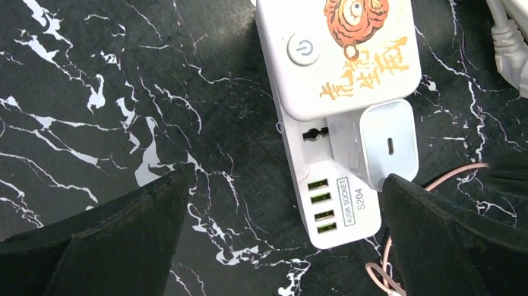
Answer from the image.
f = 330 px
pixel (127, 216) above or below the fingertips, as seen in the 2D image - below
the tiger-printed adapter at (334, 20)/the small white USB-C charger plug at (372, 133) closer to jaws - the small white USB-C charger plug
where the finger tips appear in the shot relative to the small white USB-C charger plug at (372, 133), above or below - below
